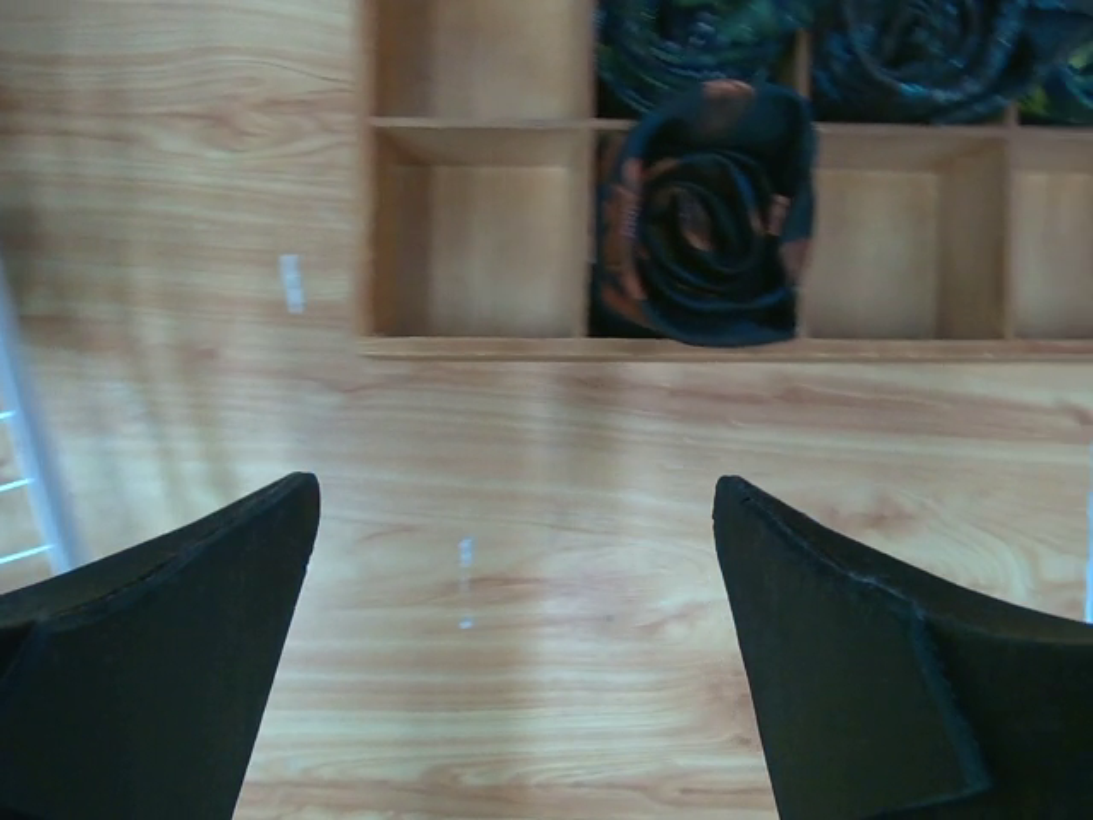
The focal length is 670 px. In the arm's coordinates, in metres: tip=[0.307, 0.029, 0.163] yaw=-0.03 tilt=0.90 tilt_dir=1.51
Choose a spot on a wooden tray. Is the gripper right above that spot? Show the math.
Wooden tray: at (953, 246)
Spot straight below the gripper: (512, 459)
Offset right in the picture: about 0.195 m
Offset up in the picture: about 0.094 m
Picture right, in the arm's axes = (cos(yaw), sin(yaw)) = (cos(-0.03), sin(-0.03)) = (1.000, -0.030)
Picture up, in the arm's axes = (-sin(yaw), cos(yaw)) = (0.030, 1.000)
Move = offset right * picture right + offset up * picture up = 0.195 * (1.000, -0.030) + 0.094 * (0.030, 1.000) = (0.198, 0.088) m
Target = tip + move = (0.307, 0.029) + (0.198, 0.088) = (0.505, 0.117) m
Distance to move = sqrt(0.198^2 + 0.088^2) = 0.217 m
Lined up (within 0.02 m)? 0.217 >= 0.02, so no
